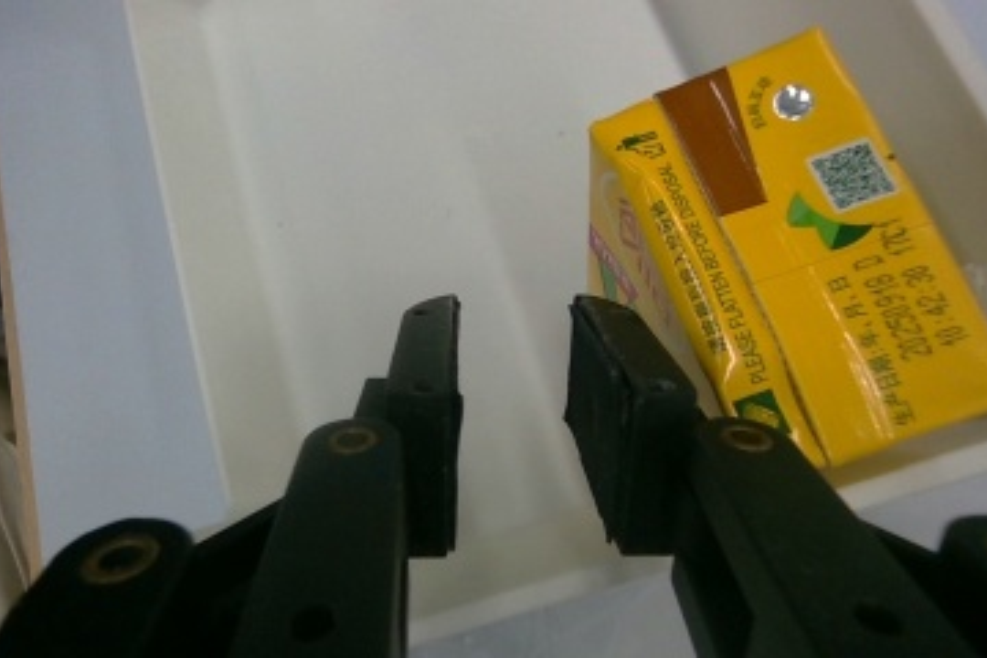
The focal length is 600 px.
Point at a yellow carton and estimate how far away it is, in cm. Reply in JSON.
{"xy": [771, 253], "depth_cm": 8.6}
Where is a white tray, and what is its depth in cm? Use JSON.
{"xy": [371, 124], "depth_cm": 22.7}
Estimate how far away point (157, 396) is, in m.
0.22
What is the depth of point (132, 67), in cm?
26.1
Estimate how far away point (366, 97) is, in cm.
23.1
